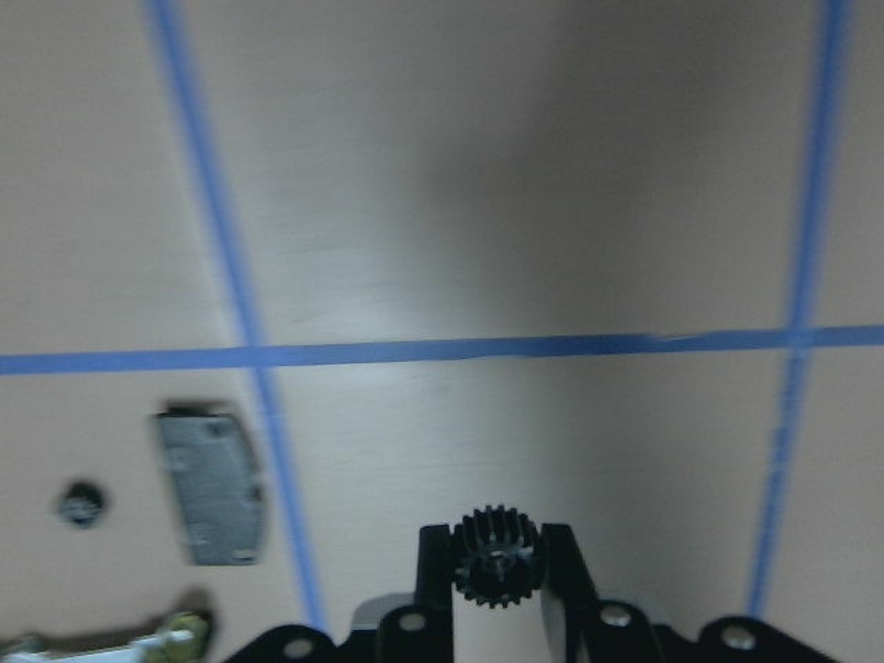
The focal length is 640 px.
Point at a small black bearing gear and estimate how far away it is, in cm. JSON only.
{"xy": [499, 546], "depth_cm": 14.7}
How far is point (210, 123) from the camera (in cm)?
24.3
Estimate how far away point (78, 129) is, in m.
0.243
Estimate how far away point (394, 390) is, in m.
0.291
